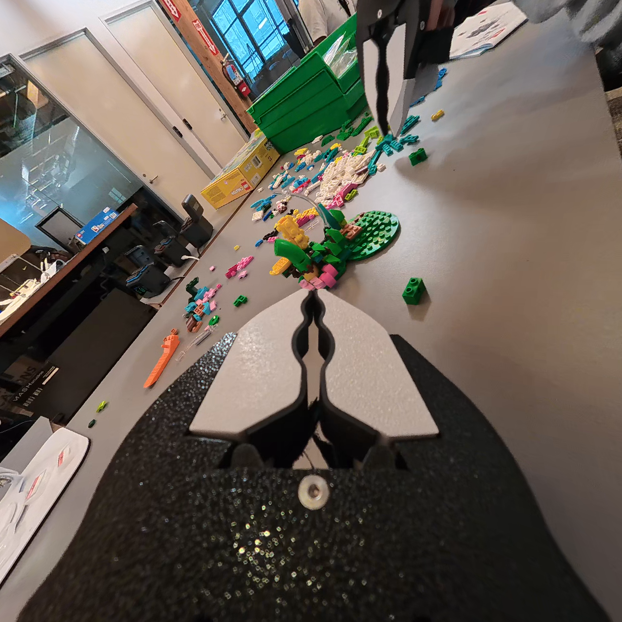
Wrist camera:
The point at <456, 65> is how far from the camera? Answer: That's 0.404 m.
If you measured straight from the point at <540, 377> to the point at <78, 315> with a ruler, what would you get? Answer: Roughly 1.886 m in a straight line.
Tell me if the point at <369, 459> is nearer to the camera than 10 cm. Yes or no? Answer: yes
